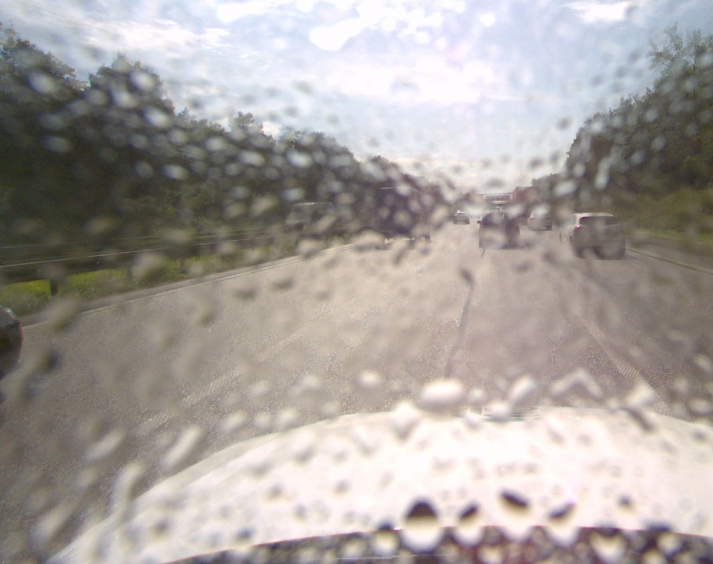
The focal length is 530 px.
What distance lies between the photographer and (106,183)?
49671mm

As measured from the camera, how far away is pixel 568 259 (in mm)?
15359

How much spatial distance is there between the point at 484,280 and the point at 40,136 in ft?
171

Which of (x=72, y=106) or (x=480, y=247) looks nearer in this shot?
(x=480, y=247)

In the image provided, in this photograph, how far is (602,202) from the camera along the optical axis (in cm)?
6306

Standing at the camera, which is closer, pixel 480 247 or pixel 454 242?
pixel 480 247

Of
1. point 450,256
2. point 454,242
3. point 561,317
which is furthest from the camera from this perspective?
point 454,242

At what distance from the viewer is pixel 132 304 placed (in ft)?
33.8

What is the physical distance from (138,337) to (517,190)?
51.2 meters

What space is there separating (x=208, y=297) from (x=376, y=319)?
4251 millimetres

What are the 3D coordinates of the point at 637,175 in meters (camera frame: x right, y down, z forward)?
(28.22, -10.30, 47.74)

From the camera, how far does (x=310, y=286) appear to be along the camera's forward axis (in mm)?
11658

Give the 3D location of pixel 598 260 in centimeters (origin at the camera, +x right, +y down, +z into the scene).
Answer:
(712, -52, 1447)

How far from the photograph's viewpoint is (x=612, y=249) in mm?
15184

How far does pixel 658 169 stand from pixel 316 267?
1750 inches

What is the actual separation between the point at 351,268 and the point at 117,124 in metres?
41.7

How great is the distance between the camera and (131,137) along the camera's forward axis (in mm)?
49934

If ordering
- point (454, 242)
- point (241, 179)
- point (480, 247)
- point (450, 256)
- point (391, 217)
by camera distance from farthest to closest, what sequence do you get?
1. point (241, 179)
2. point (454, 242)
3. point (391, 217)
4. point (480, 247)
5. point (450, 256)

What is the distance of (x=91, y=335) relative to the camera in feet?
25.9

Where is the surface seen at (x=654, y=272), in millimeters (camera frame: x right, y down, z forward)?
(6871, -103, 11102)

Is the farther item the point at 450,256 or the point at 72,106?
the point at 72,106

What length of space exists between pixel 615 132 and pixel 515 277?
65522 mm

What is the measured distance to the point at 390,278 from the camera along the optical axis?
12.3 metres
